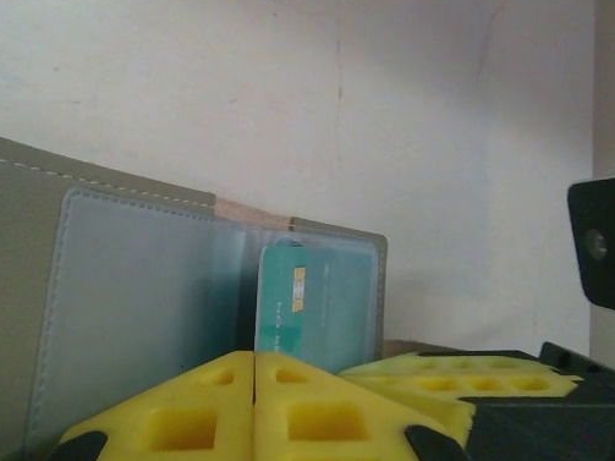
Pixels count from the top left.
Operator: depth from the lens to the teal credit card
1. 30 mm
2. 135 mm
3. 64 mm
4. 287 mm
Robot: 2. 135 mm
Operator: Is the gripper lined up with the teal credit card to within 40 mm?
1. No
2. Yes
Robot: 2. Yes
